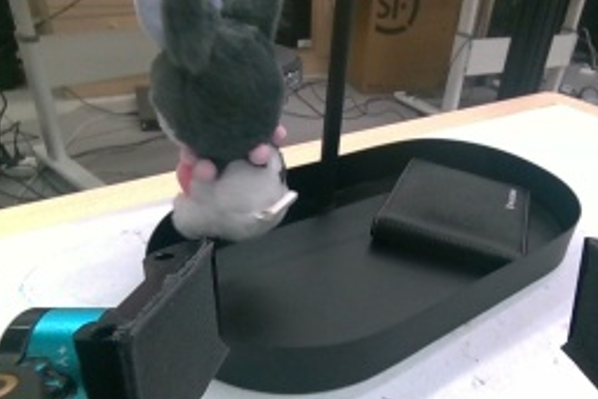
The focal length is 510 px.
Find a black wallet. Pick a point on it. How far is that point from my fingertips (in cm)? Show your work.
Where the fingertips would meet: at (395, 299), depth ≈ 11.4 cm
Black wallet: at (456, 214), depth ≈ 34.7 cm
Ahead = object depth - fingertip depth = 34.7 - 11.4 = 23.3 cm
Right of the fingertips ≈ 6.1 cm
Down from the fingertips ≈ -4.2 cm
Distance = √(ahead² + right² + down²) = √(23.3² + 6.1² + (-4.2)²) = 24.4 cm
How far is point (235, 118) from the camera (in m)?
0.219
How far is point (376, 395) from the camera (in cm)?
23.5
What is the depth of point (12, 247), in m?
0.300
